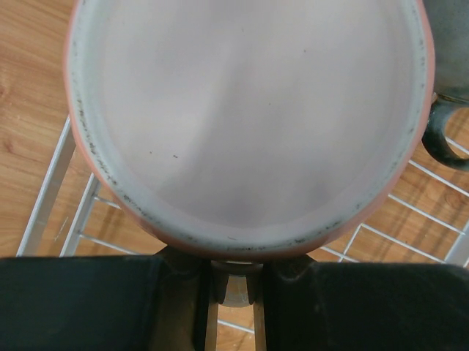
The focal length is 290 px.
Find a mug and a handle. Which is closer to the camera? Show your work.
Mug: at (250, 127), depth ≈ 7.2 cm
Handle: at (434, 139), depth ≈ 16.7 cm
Comparison: 7.2 < 16.7
Closer to the camera: mug
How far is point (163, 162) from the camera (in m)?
0.07
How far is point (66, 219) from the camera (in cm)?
20.8
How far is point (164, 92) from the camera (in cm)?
7.3
